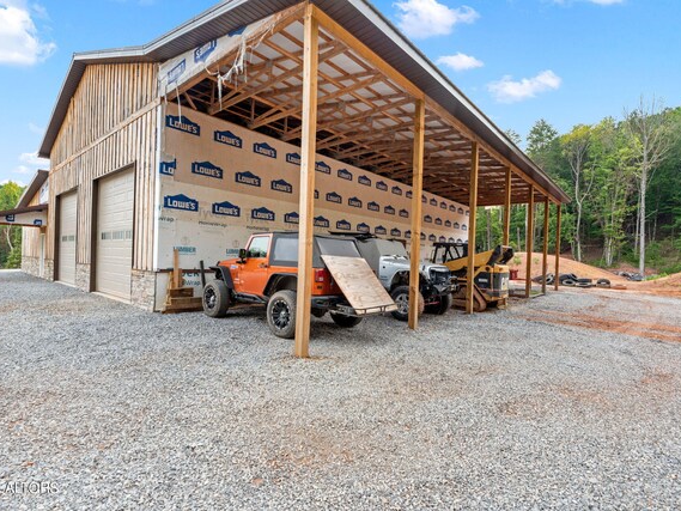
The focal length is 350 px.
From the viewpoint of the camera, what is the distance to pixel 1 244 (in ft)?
138

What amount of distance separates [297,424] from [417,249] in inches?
192

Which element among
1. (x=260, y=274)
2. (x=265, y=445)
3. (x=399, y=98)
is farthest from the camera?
(x=399, y=98)

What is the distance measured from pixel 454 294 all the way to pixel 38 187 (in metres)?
23.6

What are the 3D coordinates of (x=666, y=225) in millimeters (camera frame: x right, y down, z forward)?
(34678, -3178, 37516)

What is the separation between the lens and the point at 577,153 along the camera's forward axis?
40124mm

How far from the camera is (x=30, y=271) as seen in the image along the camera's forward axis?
19.8m

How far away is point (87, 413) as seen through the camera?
9.75ft

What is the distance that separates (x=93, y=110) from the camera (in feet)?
38.5

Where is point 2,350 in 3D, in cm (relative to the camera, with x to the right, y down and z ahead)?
(-470, 132, 473)

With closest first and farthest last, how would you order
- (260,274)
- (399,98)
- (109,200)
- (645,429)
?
(645,429)
(260,274)
(399,98)
(109,200)

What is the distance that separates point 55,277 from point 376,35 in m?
17.1

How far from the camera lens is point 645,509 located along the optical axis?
2038 millimetres

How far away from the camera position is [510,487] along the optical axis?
86.1 inches

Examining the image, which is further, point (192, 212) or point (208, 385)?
point (192, 212)

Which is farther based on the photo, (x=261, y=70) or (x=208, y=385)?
(x=261, y=70)

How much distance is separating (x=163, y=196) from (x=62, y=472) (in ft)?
23.8

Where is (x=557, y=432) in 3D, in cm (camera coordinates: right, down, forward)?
(183, 150, 296)

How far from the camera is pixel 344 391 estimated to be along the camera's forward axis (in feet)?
12.1

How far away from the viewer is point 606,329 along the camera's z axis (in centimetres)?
775

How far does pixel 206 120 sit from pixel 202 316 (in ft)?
17.4

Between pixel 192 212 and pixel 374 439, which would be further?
pixel 192 212

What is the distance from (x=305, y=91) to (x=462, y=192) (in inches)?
639
